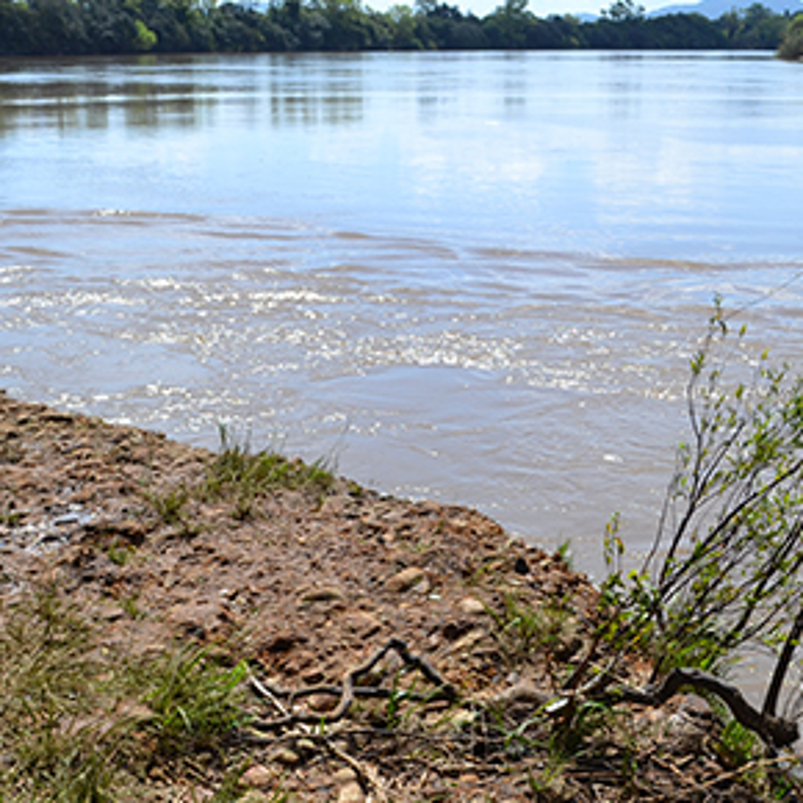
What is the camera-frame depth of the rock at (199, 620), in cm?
417.6
